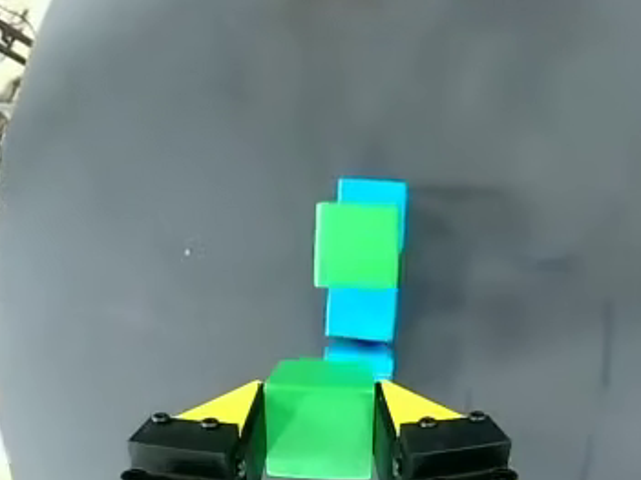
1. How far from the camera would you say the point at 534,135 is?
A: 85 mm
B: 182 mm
B
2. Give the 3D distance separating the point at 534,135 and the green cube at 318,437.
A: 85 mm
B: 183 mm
B
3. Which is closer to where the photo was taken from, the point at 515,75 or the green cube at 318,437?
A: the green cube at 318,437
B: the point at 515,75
A
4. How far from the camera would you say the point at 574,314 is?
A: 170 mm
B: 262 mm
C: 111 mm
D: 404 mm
A
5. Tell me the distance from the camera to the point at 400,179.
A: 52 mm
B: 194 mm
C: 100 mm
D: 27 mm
B
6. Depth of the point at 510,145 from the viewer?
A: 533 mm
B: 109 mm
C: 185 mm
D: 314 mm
C
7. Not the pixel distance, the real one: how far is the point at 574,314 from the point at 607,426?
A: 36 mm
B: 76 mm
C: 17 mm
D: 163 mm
B
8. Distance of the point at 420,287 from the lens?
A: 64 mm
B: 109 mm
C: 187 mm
C
